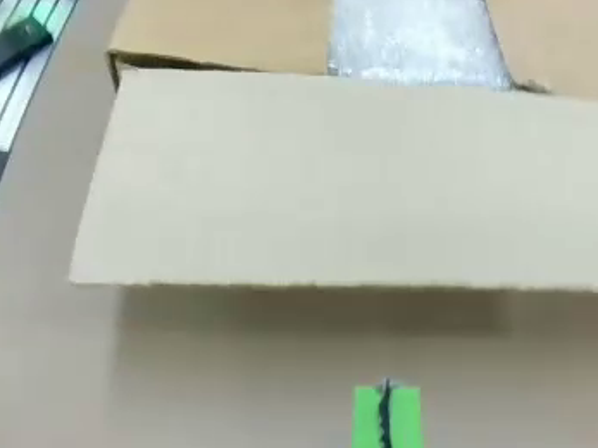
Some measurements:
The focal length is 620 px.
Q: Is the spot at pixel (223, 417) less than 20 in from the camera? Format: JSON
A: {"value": true}
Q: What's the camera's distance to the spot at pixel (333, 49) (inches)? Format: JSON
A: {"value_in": 14.2}
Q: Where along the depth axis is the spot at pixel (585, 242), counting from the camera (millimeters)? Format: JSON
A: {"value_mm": 254}
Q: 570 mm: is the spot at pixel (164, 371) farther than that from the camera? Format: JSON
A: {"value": false}
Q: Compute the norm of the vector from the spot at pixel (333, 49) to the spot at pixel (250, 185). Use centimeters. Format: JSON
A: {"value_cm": 13.4}
